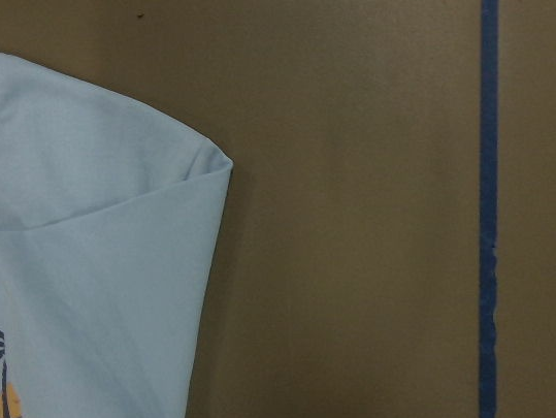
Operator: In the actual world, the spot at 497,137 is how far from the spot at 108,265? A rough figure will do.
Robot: 25 centimetres
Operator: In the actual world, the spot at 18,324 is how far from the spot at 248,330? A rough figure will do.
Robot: 14 centimetres
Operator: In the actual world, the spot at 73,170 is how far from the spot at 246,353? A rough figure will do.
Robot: 16 centimetres
